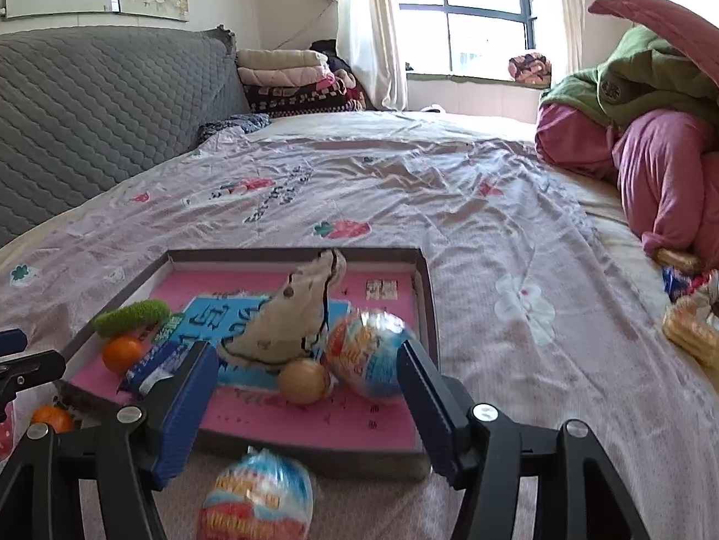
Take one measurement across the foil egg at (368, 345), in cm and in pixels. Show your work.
True span ~ 5.3 cm
Endpoints: (357, 393), (377, 311)
Apparent span = sqrt((377 - 357)**2 + (393 - 311)**2) = 84 px
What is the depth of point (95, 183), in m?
0.839
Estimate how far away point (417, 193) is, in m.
0.545
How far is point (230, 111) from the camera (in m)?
1.626
